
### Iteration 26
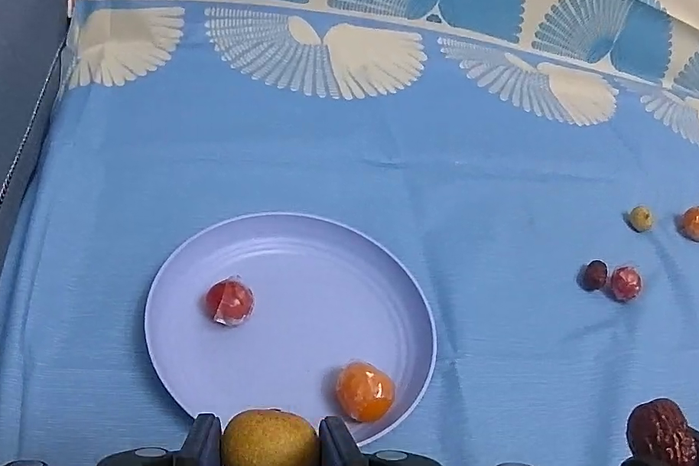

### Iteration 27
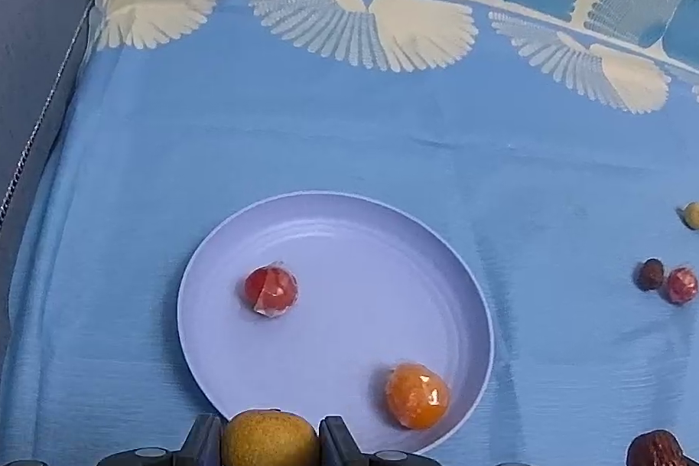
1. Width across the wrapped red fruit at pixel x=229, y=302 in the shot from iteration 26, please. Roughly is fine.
0.03 metres
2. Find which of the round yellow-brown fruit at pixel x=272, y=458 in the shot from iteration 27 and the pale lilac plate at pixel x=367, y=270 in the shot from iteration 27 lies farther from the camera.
the pale lilac plate
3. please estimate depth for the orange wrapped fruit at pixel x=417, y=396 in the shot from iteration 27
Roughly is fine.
0.32 metres
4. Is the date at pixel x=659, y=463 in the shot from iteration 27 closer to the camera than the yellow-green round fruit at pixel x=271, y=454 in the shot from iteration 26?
no
